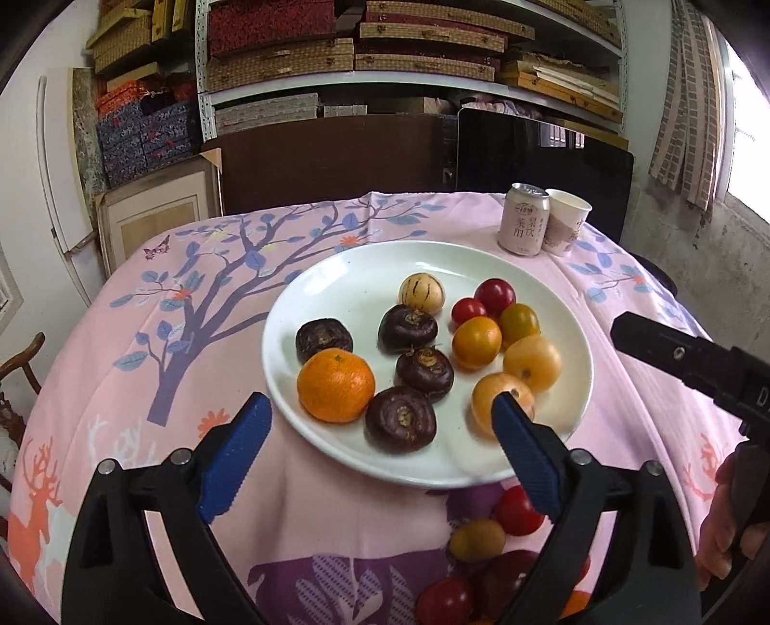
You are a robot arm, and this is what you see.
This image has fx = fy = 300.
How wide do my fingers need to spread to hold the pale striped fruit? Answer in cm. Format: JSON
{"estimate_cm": 3.9}
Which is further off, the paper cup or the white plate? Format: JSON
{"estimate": "paper cup"}
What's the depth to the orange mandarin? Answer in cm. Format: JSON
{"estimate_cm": 16.1}
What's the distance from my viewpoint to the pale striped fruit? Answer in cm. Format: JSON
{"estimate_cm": 24.2}
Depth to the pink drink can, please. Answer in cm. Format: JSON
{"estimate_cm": 33.6}
